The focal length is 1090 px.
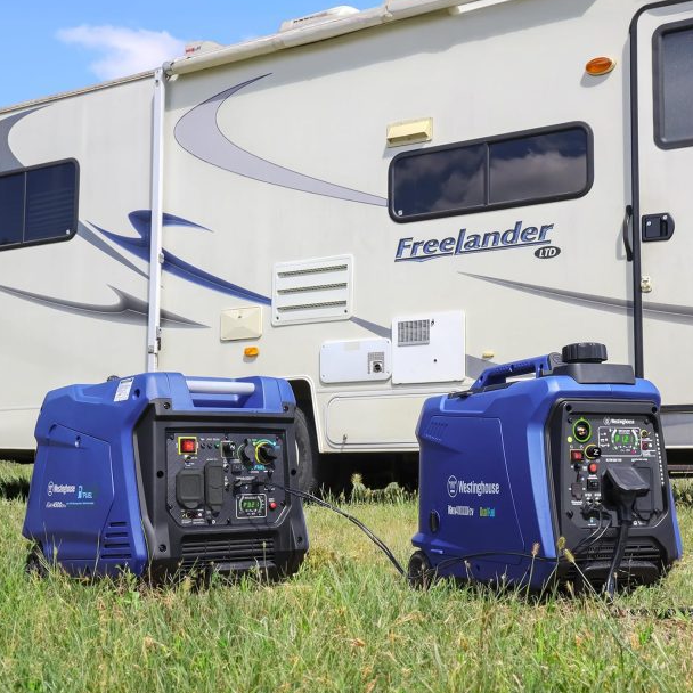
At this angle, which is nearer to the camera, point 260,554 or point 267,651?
point 267,651

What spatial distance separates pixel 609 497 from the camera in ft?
11.6

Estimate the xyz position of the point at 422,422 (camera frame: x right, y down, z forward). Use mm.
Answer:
(286, 286, 4119)

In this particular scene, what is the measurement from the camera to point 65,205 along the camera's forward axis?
8251 mm

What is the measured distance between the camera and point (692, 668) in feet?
8.21

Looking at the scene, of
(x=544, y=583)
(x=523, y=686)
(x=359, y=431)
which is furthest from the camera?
(x=359, y=431)

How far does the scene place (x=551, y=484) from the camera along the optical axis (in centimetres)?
348

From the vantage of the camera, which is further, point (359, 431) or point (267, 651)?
point (359, 431)

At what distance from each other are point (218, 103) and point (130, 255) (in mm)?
1255

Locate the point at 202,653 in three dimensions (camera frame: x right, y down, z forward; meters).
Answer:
(-0.35, 0.76, 2.69)

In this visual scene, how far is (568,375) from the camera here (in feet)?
11.8

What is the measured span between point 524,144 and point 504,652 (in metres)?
4.32

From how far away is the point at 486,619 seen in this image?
2.68 meters

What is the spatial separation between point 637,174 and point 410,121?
1.56 meters

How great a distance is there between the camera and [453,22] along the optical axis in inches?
271

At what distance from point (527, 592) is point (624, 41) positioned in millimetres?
3955

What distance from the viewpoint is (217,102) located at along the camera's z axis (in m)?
7.74

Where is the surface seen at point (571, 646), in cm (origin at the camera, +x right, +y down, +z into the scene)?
(57, 76, 275)

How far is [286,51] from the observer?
7.54m

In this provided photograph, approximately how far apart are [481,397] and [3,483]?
6364 millimetres

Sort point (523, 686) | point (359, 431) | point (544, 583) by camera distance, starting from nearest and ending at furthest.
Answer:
1. point (523, 686)
2. point (544, 583)
3. point (359, 431)

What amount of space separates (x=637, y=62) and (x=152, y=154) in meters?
3.47

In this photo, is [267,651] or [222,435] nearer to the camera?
[267,651]
